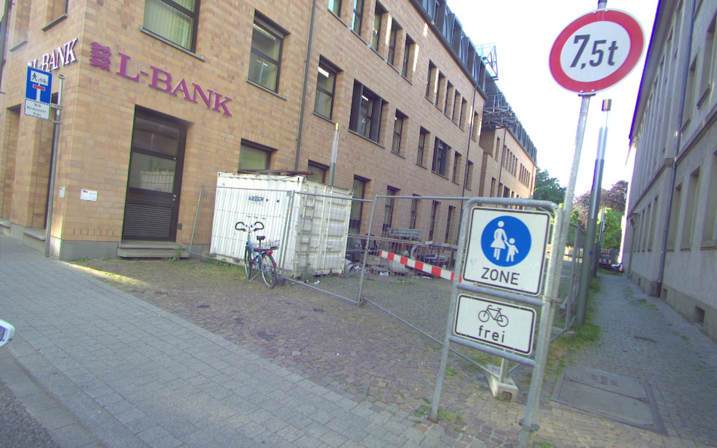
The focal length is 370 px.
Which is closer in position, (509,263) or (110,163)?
(509,263)

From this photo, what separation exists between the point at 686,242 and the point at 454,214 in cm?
1660

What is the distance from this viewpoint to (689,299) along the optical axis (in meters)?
9.49

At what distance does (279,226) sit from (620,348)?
724 centimetres

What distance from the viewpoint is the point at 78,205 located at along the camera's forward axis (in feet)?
26.0

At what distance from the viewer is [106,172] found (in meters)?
8.30

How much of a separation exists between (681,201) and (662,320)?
607 centimetres

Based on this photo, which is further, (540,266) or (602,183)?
(602,183)

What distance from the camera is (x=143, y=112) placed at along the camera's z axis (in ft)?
29.9

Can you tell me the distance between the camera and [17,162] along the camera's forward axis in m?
9.97

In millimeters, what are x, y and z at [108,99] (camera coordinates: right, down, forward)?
(-5585, -2860, 8172)

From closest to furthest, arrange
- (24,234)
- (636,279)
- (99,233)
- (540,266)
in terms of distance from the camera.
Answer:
1. (540,266)
2. (99,233)
3. (24,234)
4. (636,279)

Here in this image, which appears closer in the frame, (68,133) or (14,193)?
(68,133)

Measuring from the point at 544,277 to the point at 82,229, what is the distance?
30.1 ft

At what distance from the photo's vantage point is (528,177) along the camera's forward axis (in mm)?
49682

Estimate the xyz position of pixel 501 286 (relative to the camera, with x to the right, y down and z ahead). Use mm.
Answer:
(1051, 379, 2744)

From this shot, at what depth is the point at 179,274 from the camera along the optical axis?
788 centimetres

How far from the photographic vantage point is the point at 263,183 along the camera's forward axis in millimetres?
9173

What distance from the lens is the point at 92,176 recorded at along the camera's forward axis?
810 centimetres

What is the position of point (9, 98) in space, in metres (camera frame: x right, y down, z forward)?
(-10.17, -3.80, 10.69)

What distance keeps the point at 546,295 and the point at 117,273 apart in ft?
25.5

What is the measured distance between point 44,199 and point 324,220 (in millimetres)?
7235

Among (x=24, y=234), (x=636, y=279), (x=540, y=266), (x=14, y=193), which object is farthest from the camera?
(x=636, y=279)
